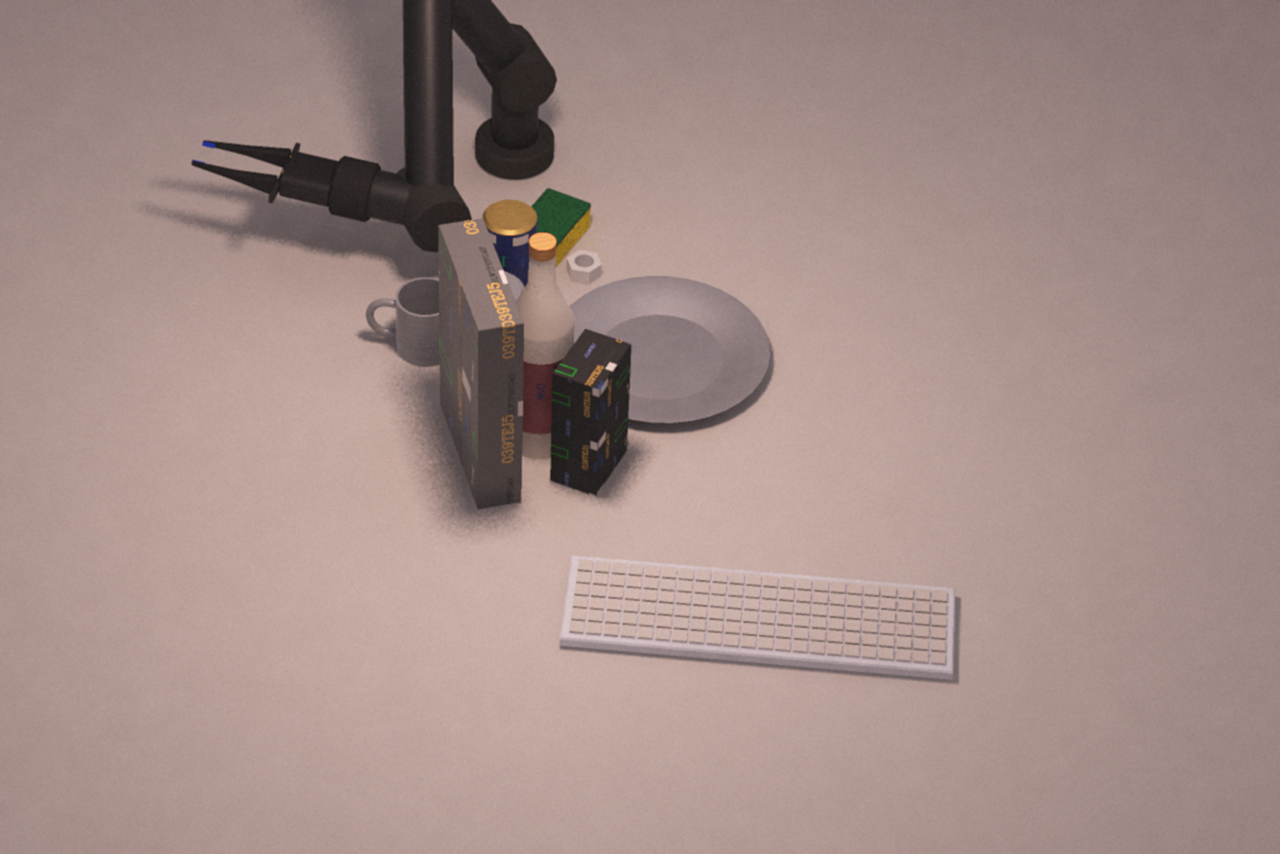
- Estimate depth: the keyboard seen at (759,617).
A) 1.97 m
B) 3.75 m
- B
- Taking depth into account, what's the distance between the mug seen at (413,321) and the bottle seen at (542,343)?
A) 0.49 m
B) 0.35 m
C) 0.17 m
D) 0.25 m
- D
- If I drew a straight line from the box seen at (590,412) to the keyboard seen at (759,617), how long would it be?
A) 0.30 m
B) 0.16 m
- A
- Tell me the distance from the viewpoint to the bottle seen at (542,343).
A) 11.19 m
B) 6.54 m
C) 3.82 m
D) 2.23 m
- C
